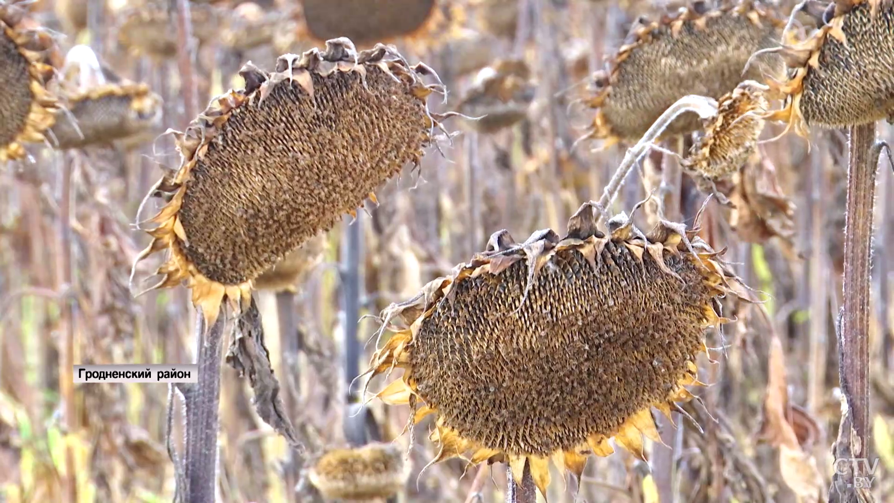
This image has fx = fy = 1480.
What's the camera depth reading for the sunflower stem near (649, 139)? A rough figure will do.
about 0.90 meters
